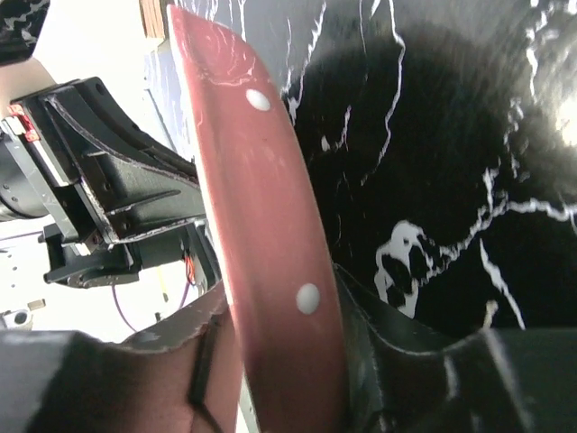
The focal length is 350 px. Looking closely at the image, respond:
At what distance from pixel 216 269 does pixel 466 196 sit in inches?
12.87

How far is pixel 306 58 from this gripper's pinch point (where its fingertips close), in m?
0.089

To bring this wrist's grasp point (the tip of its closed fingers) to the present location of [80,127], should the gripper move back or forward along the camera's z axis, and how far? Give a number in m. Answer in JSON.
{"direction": "forward", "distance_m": 0.046}

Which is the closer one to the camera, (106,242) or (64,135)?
(64,135)

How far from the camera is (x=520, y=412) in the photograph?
3.0 centimetres

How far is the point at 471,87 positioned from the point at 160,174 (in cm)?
18.4

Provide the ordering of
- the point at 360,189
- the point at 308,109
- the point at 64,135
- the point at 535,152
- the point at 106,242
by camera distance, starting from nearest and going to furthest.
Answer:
1. the point at 535,152
2. the point at 360,189
3. the point at 308,109
4. the point at 64,135
5. the point at 106,242

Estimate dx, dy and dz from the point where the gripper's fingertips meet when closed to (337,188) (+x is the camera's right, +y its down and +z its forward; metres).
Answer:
(0.021, -0.033, 0.001)

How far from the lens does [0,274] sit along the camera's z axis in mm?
373

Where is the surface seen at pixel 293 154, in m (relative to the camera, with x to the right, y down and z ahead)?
(0.000, -0.018, 0.099)

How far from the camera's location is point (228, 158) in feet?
0.300

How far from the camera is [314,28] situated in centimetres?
14.2

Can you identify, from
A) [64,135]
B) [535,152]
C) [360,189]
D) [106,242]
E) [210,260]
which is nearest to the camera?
[535,152]

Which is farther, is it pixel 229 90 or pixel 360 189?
pixel 360 189

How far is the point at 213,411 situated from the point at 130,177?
0.590 feet

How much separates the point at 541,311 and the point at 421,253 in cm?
3.8

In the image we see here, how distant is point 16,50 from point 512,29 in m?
0.244

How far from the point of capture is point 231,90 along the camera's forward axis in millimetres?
100

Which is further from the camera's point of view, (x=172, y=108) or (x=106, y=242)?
(x=172, y=108)

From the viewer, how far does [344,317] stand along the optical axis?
0.097 m

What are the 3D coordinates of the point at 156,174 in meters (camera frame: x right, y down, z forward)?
(-0.085, -0.029, 0.220)

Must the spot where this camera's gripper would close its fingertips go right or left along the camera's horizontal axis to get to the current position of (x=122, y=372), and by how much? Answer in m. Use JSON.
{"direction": "left", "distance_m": 0.019}

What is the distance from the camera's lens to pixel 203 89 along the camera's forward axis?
9.7 cm

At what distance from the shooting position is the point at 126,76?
58.7cm

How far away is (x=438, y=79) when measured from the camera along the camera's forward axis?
97 mm

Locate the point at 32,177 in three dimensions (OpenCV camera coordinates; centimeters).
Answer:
(-14.9, -2.5, 20.0)

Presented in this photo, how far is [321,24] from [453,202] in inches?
3.46
